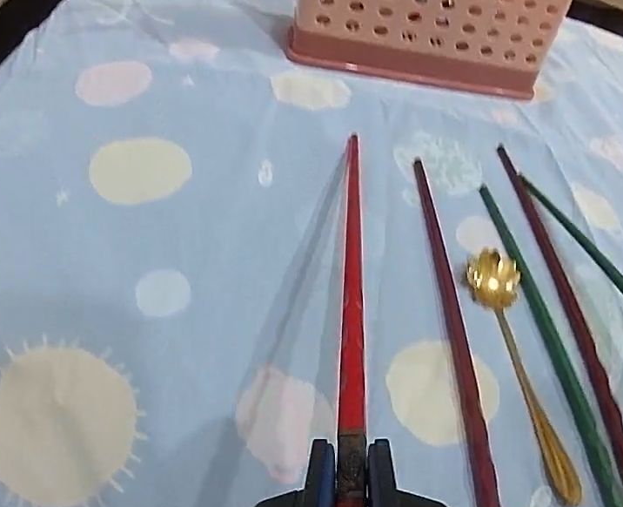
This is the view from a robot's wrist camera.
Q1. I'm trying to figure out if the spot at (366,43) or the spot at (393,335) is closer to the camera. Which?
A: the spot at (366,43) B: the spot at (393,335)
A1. B: the spot at (393,335)

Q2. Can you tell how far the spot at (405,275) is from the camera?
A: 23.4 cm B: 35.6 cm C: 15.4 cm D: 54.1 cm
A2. A: 23.4 cm

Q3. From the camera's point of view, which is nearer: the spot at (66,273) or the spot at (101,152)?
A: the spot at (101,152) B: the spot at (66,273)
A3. B: the spot at (66,273)

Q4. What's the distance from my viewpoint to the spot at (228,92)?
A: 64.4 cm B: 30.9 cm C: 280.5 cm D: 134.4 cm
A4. B: 30.9 cm

